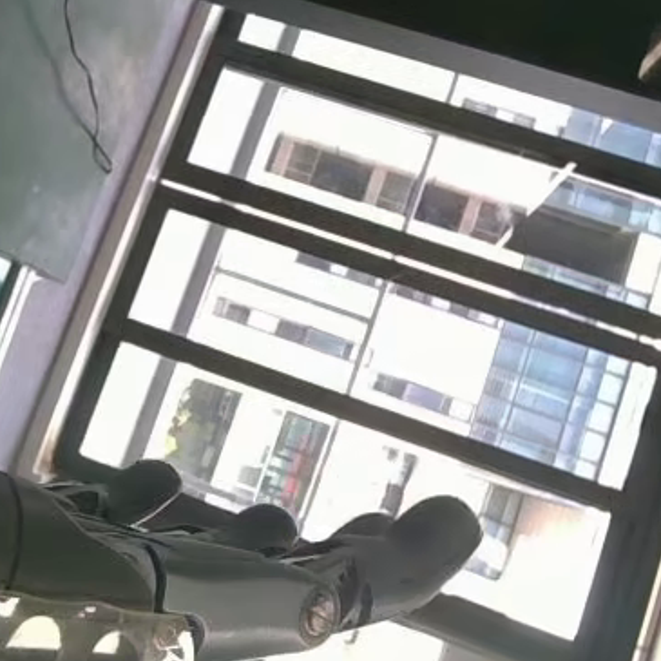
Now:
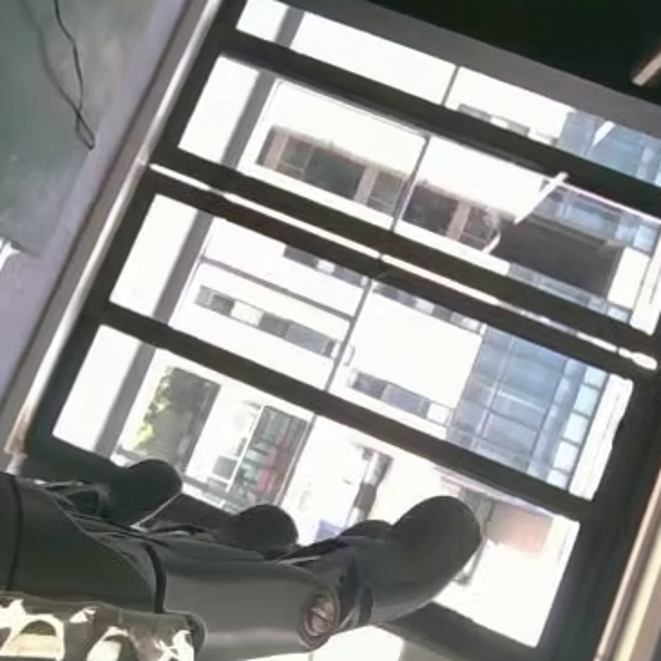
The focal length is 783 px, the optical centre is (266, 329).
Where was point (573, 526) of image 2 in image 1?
[604, 516]
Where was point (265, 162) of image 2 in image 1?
[273, 169]
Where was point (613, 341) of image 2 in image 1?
[632, 328]
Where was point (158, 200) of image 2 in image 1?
[171, 215]
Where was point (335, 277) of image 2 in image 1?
[350, 280]
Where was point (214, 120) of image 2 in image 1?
[221, 132]
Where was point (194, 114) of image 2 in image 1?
[201, 128]
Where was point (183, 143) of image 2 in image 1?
[192, 157]
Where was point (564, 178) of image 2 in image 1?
[572, 168]
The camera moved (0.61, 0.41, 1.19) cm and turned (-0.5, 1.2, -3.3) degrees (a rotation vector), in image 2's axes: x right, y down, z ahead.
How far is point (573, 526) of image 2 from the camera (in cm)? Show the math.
Match in image 1: (604, 516)
Lens distortion: small
Corrected for the turn = (604, 516) rotated by (0.5, -1.2, 3.3) degrees = (573, 526)
Disparity in x = 573 - 573 = 0 px, too small to triangulate
Depth by eye ≈ 248.6 cm
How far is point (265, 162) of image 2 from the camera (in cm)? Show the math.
Match in image 1: (273, 169)
Lens distortion: small
Corrected for the turn = (273, 169) rotated by (0.5, -1.2, 3.3) degrees = (266, 162)
Disparity in x = 266 - 265 = 1 px, too small to triangulate
Depth by eye ≈ 290.5 cm
